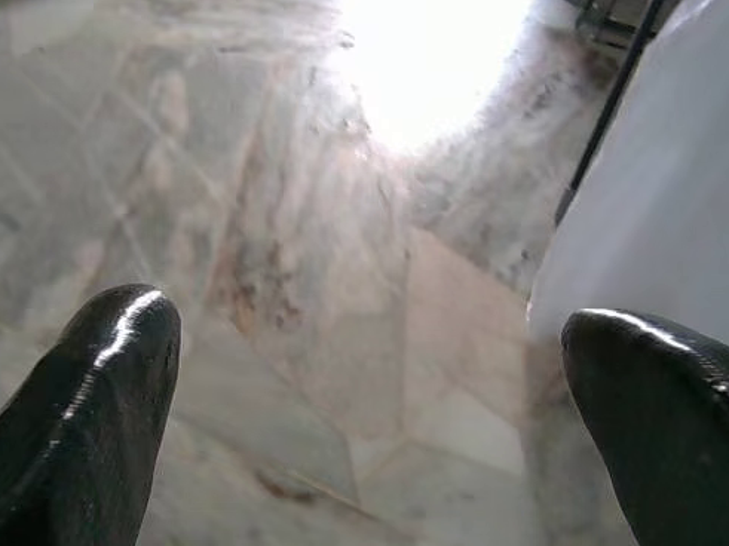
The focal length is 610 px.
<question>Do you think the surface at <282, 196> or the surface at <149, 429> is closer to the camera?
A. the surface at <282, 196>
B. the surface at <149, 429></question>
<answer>B. the surface at <149, 429></answer>
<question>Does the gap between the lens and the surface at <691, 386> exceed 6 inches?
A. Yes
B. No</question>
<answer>B. No</answer>
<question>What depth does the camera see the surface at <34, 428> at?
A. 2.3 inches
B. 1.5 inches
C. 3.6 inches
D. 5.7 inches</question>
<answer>A. 2.3 inches</answer>
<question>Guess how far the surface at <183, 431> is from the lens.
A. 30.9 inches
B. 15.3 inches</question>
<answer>A. 30.9 inches</answer>
